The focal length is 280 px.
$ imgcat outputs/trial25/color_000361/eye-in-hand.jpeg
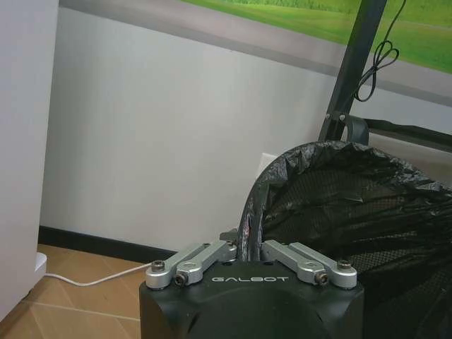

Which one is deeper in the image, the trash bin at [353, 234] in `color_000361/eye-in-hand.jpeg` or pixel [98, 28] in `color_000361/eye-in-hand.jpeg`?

pixel [98, 28] in `color_000361/eye-in-hand.jpeg`

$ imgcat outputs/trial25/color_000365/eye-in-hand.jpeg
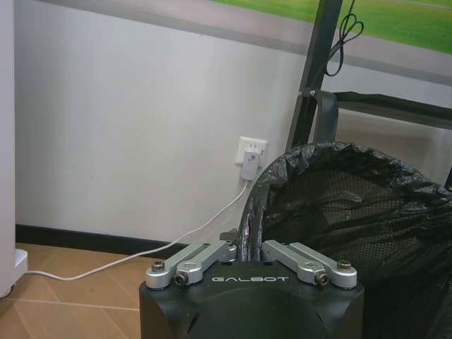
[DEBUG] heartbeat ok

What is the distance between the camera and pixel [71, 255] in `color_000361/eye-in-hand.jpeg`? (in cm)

83.8 centimeters

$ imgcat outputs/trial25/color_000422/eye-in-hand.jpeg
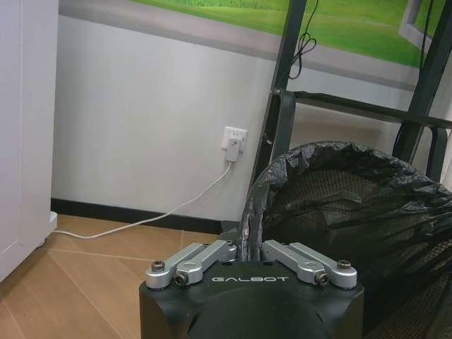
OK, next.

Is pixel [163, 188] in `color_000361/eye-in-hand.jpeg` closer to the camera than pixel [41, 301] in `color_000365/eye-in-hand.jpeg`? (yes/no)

no

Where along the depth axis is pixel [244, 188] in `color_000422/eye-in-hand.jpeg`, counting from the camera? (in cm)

109.4 centimeters

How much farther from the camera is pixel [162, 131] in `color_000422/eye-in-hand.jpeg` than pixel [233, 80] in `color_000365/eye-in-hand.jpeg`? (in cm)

22.1 centimeters

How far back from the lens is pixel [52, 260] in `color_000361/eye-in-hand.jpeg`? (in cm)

79.8 centimeters

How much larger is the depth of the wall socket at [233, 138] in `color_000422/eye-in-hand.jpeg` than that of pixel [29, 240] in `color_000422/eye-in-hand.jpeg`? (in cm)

31.6 centimeters

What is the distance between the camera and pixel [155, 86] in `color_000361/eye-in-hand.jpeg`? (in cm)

77.0 centimeters

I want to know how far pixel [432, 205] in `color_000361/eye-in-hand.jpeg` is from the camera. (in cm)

24.5 centimeters

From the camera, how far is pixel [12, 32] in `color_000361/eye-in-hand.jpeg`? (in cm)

39.8 centimeters

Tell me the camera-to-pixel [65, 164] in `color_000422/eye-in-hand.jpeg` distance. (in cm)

100.4 centimeters

